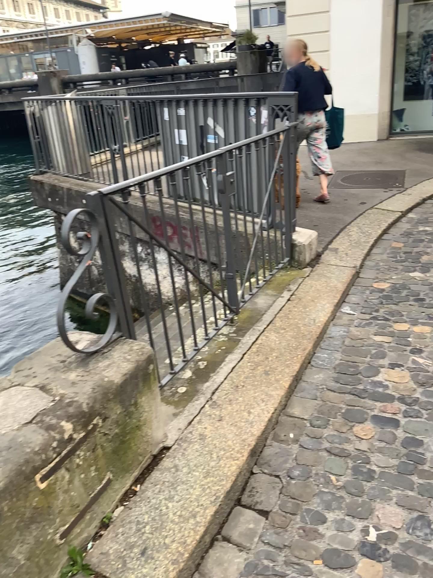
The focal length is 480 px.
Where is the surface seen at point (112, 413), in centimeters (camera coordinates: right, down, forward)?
(-35, 45, 164)

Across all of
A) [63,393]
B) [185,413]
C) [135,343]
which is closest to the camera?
[63,393]

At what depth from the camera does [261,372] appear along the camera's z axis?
7.99 feet

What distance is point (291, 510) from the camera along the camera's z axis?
5.72ft

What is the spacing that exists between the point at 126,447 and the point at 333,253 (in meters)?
2.58

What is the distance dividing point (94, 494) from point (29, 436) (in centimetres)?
39

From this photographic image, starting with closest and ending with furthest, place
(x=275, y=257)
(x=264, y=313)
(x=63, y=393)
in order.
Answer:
1. (x=63, y=393)
2. (x=264, y=313)
3. (x=275, y=257)

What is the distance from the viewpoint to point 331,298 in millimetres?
3137

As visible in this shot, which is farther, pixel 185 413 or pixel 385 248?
pixel 385 248

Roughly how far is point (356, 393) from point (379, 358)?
0.33 m

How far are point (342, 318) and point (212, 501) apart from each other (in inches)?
61.7

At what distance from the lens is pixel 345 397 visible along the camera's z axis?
2.28 metres

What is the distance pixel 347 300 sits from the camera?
3.17 meters

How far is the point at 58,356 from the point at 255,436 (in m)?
0.86

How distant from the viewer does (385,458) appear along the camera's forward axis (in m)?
1.91

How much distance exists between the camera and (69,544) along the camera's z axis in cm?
149

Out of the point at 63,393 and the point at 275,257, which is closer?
the point at 63,393

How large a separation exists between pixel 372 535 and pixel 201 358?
1.23 metres

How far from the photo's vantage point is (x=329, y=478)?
185 centimetres

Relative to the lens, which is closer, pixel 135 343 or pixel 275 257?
pixel 135 343

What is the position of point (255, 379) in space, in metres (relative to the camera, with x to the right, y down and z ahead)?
(0.19, 0.48, 2.38)

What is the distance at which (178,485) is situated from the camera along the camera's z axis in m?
1.80

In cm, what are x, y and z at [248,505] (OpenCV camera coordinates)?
(12, 82, 177)
